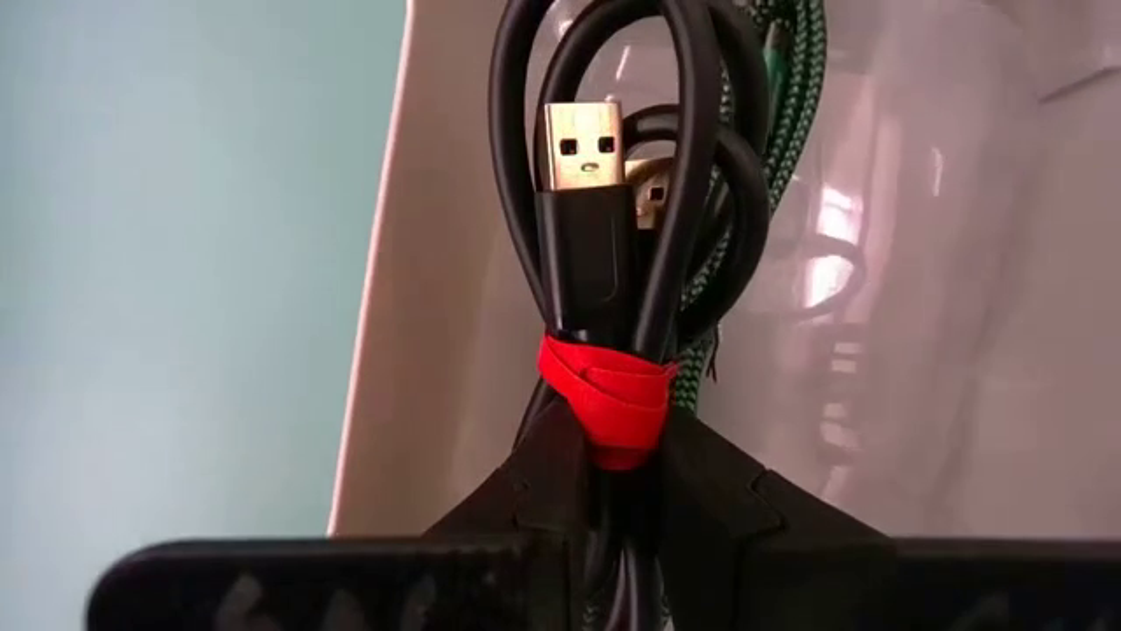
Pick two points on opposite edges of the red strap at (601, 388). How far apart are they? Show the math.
Physical size ~ 1.4 cm
Edge pixels: (590, 442), (610, 349)
Size in pixels = sqrt((610 - 590)**2 + (442 - 349)**2) = 95 px
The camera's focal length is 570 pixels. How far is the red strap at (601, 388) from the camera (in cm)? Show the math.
Depth = focal length * physical size / size in pixels = 570 * 1.4 / 95 = 8.4 cm
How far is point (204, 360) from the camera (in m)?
0.170
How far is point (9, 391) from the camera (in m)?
0.183
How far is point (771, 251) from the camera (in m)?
0.144
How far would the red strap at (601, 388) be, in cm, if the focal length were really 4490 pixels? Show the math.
Depth = focal length * physical size / size in pixels = 4490 * 1.4 / 95 = 66.2 cm
